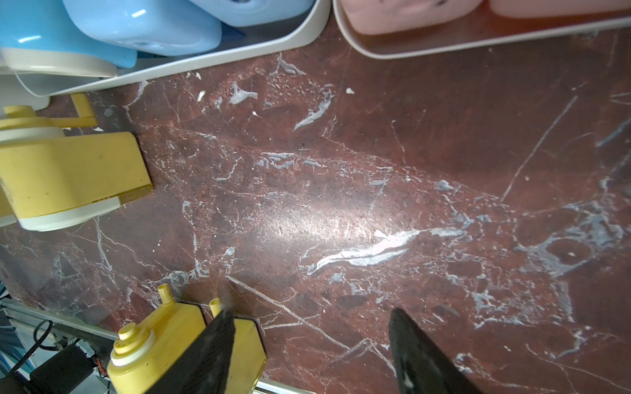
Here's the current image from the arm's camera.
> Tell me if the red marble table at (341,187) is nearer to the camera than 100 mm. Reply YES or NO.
NO
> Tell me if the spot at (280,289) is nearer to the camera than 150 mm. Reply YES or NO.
NO
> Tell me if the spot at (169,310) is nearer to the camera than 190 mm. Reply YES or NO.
NO
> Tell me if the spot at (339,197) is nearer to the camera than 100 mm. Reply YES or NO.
NO
